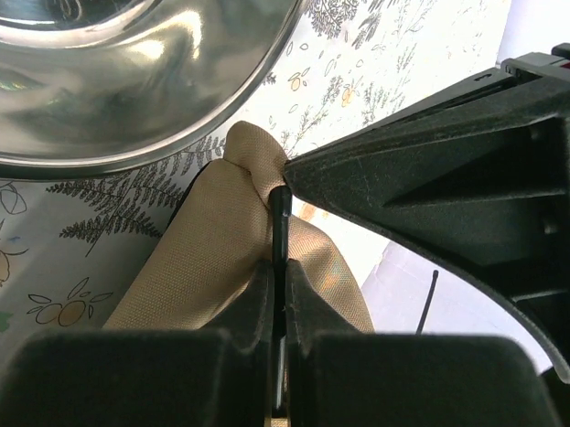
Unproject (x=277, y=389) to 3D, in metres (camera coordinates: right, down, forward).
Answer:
(-0.002, 0.050, 0.100)

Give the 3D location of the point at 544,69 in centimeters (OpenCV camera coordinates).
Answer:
(7.3, -4.1, 10.1)

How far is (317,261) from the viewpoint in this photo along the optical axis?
16.1 cm

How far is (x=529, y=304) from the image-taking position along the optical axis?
0.372 ft

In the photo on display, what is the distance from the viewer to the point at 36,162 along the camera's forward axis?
2.83 inches

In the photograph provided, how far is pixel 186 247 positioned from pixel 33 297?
0.204ft

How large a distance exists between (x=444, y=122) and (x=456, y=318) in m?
0.551

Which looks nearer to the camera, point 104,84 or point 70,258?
point 104,84

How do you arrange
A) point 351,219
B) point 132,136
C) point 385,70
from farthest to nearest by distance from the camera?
point 385,70 → point 351,219 → point 132,136

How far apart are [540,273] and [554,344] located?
26 mm

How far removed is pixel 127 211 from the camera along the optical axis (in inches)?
5.84

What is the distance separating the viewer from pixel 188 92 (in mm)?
109

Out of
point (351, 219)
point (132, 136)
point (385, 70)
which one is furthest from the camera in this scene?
point (385, 70)

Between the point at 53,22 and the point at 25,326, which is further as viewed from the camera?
the point at 25,326

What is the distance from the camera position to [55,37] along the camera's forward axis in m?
0.097

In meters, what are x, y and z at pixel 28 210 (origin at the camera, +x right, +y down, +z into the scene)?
(-0.084, -0.001, 0.117)

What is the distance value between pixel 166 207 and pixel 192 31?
7.8 cm

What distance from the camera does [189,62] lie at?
11.2 cm

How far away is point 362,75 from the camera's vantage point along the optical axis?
25.5 centimetres

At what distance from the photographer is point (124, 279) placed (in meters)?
0.165

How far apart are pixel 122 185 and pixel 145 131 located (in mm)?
52

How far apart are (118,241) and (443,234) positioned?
12.7 centimetres

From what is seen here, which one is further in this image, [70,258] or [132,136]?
[70,258]
